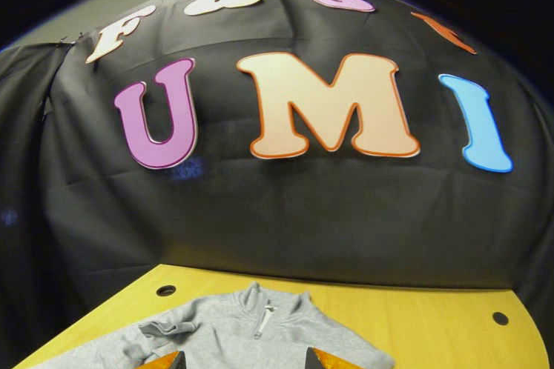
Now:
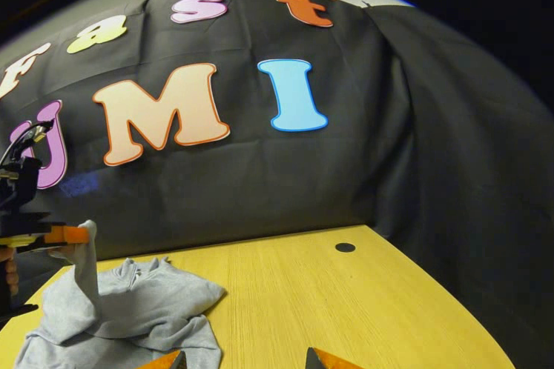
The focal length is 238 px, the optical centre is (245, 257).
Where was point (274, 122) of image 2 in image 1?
[466, 152]
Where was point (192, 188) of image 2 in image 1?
[363, 211]
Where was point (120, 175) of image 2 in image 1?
[267, 172]
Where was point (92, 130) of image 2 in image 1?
[234, 105]
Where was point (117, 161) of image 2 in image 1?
[270, 154]
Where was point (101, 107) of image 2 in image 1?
[250, 79]
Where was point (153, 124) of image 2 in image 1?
[325, 116]
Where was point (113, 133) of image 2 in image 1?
[268, 114]
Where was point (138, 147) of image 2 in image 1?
[302, 141]
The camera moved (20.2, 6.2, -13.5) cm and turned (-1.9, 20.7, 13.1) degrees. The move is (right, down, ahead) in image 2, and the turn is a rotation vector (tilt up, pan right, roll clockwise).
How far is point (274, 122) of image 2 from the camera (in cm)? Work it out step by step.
In image 1: (466, 152)
Lens distortion: too large to triangulate
Depth by eye ≈ 58.3 cm
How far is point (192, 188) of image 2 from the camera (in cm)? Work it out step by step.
In image 1: (363, 211)
Lens distortion: too large to triangulate
Depth by eye ≈ 66.0 cm
